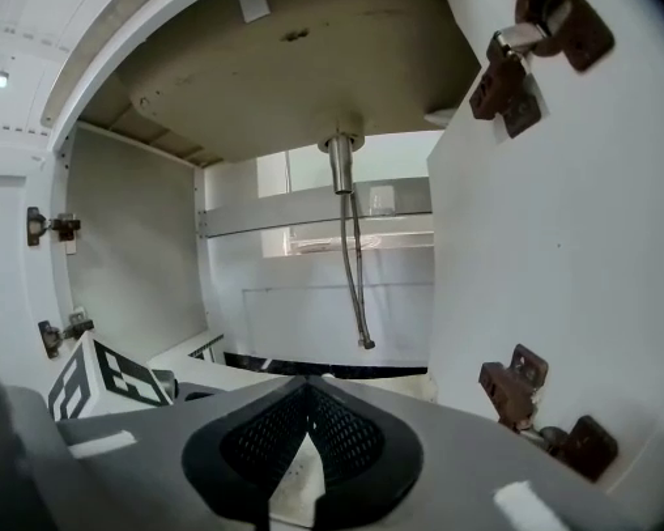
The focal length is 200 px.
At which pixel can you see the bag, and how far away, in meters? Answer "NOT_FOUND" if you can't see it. NOT_FOUND
Is a drain pipe visible? yes
